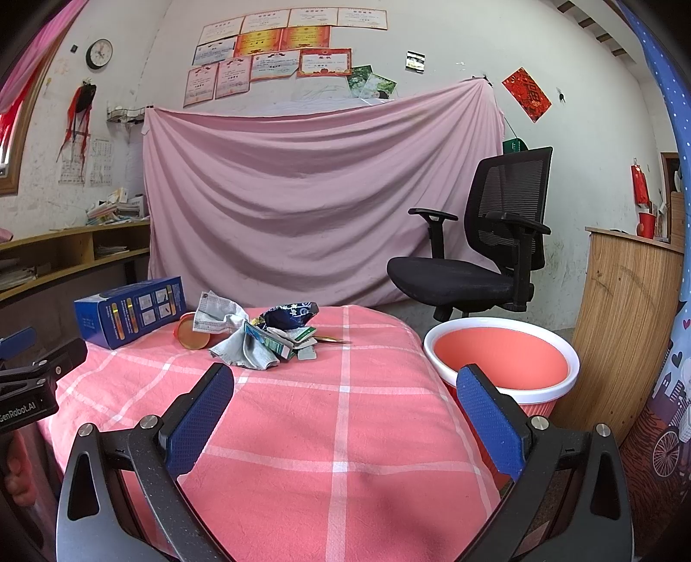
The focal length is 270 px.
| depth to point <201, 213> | 1.097m. |
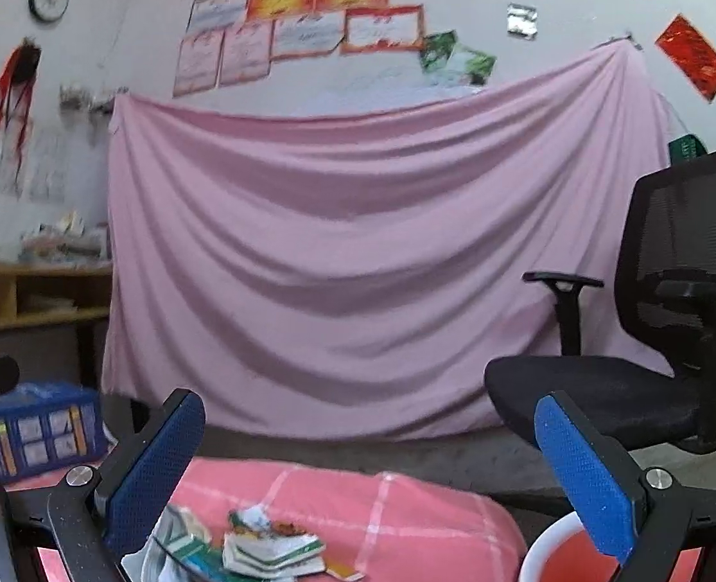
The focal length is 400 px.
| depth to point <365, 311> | 1.103m. |
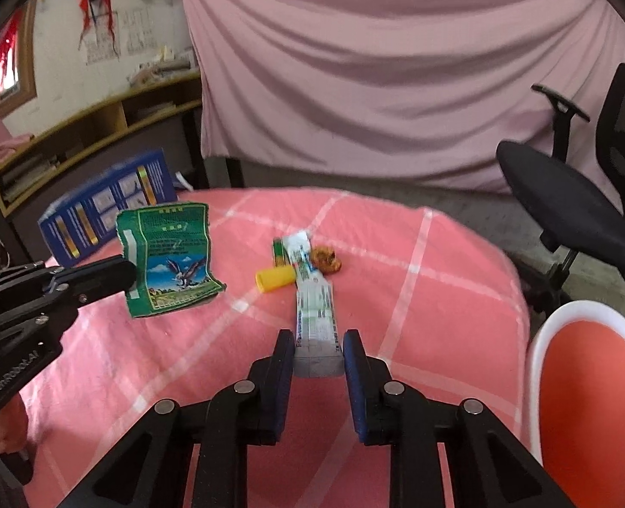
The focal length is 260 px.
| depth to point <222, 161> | 1.359m. |
